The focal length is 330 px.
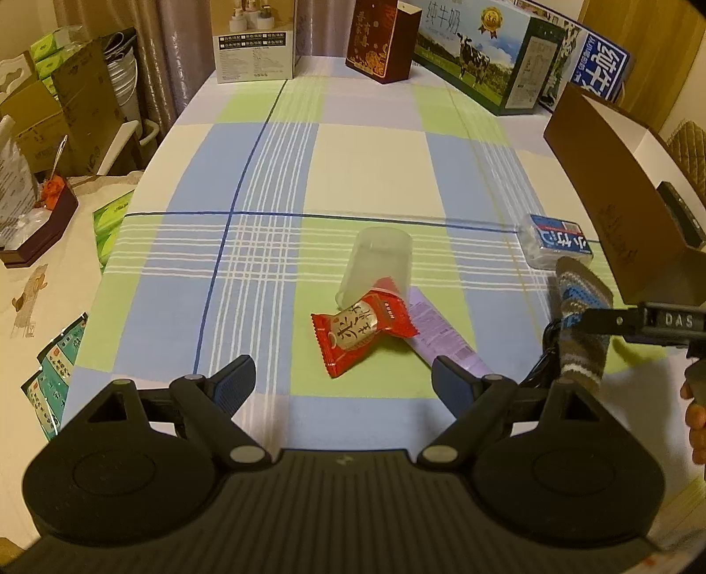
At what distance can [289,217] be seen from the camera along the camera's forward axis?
12.09 inches

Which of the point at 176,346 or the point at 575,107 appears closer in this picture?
the point at 176,346

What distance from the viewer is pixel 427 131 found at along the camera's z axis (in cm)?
41.2

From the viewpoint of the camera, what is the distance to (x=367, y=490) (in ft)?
0.167

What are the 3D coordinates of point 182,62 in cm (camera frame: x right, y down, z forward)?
(-71.8, -96.1, 108.9)

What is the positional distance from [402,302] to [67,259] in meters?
0.761

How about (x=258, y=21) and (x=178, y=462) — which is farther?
(x=258, y=21)

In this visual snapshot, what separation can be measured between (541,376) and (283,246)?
24.4 cm

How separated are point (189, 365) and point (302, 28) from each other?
138.9 cm

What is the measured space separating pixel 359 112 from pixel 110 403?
0.454 m

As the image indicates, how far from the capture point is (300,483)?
5.2cm

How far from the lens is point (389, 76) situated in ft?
1.569

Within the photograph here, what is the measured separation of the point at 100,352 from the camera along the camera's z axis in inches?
8.41

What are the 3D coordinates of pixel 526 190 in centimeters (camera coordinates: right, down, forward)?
(23.4, -11.6, 36.8)

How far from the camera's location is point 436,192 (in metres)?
0.344

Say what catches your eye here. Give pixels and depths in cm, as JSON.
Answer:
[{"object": "red packet", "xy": [361, 329], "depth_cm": 21.7}, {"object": "tipped cup", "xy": [375, 269], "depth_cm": 26.4}, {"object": "desk", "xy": [365, 168], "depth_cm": 35.6}, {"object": "purple tube", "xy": [441, 336], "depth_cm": 22.8}]

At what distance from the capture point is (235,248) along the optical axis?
0.928 ft

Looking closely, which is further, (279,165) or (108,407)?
(279,165)
